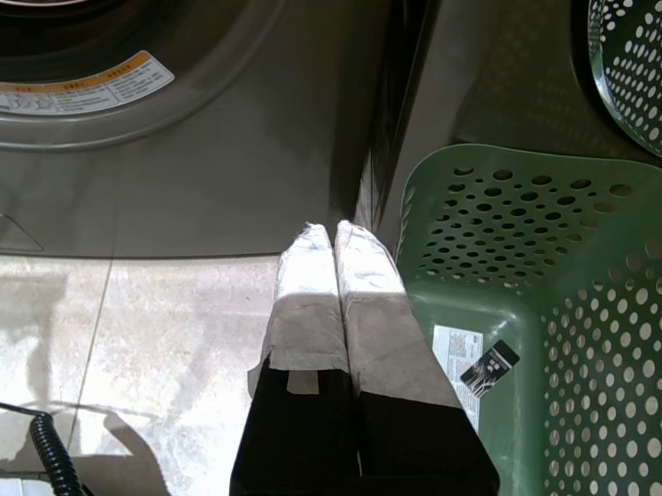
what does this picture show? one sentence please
a two-fingered gripper is held over a tiled floor between a dark grey laundry machine and a green perforated basket.
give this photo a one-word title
laundry
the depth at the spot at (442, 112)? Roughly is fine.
~48 cm
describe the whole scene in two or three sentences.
a gripper with two fingers, black at the base and pale and worn at the tips, points toward the front of a dark grey front-loading laundry machine on a light tiled floor. to the right is a green plastic basket full of holes, with a white label and a small black tag inside, and part of another perforated basket shows in the top corner. a coiled black cable is in the lower left.
